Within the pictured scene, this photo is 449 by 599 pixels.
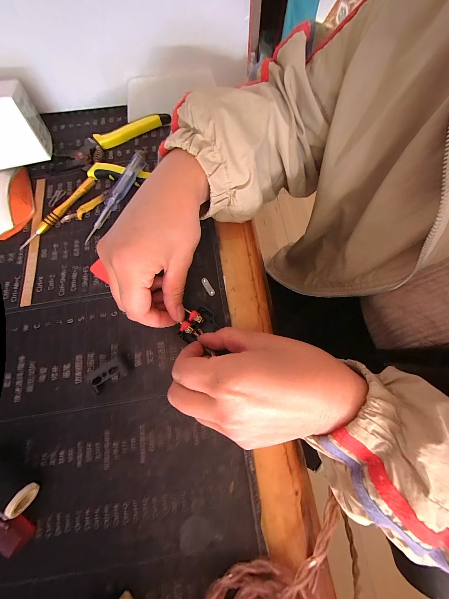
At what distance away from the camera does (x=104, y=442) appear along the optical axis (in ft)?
0.62

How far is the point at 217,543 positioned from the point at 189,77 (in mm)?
489

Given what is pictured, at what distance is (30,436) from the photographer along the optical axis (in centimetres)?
19.2

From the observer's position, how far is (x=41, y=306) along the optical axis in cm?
23.0

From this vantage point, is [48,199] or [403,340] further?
[48,199]

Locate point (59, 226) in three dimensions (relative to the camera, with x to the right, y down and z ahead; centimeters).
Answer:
(-19.7, -8.7, 26.2)

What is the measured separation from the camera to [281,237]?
3.556 feet

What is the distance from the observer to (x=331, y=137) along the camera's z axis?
212mm

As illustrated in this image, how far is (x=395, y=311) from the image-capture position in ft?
0.71

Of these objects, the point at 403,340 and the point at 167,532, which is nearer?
the point at 167,532

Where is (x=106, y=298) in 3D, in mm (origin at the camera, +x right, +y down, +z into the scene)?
(-125, -1, 230)

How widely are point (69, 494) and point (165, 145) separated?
0.987 ft

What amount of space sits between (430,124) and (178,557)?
372mm

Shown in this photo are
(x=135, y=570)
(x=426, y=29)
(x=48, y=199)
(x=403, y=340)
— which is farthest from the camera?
(x=48, y=199)

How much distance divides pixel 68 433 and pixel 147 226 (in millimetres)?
195

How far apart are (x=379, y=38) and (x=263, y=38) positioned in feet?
5.39

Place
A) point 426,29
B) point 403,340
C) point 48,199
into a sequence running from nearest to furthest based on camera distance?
point 426,29 < point 403,340 < point 48,199

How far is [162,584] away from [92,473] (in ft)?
0.32

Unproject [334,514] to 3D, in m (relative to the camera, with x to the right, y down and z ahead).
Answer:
(0.090, 0.176, 0.170)

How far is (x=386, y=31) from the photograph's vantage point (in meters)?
0.15

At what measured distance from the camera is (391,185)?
0.19m

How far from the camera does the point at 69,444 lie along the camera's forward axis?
18.9 centimetres

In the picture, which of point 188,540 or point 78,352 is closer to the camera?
point 188,540
